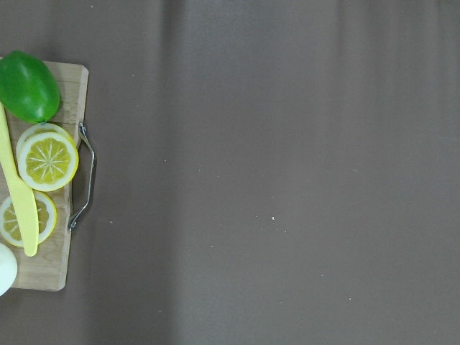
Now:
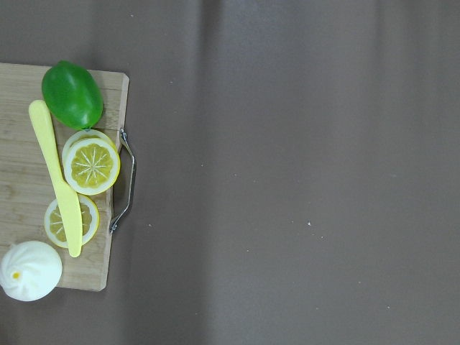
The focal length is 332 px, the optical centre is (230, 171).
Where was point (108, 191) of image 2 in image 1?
[66, 187]
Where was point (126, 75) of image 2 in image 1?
[85, 67]
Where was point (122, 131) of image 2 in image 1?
[81, 125]
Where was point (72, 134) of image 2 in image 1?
[26, 128]
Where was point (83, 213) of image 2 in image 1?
[39, 210]
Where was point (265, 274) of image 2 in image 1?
[229, 270]
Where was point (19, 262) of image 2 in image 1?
out of view
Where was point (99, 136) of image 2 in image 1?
[56, 131]
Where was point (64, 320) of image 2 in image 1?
[20, 322]
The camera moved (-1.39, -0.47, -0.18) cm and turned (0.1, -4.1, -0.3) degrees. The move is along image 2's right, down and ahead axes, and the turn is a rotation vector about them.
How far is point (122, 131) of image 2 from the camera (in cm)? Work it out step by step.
In image 1: (81, 125)
Lens distortion: small
Corrected for the turn = (81, 125) rotated by (-0.1, 4.1, 0.3) degrees = (109, 126)
Parallax in x = 109 − 122 = -13 px
Pixels from centre = 109 − 230 = -121 px
Depth = (focal length × move right − pixels from centre × move ahead) ÷ parallax = (332 × (-1.39) − (-121) × (-0.18)) ÷ (-13) = (-461.48 − 21.78) ÷ (-13) = -483.26 ÷ (-13) = 37.2 cm
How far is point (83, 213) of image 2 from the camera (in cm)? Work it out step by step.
In image 1: (39, 210)
Lens distortion: small
Corrected for the turn = (39, 210) rotated by (-0.1, 4.1, 0.3) degrees = (69, 208)
Parallax in x = 69 − 83 = -14 px
Pixels from centre = 69 − 230 = -161 px
Depth = (focal length × move right − pixels from centre × move ahead) ÷ parallax = (332 × (-1.39) − (-161) × (-0.18)) ÷ (-14) = (-461.48 − 28.98) ÷ (-14) = -490.46 ÷ (-14) = 35.0 cm
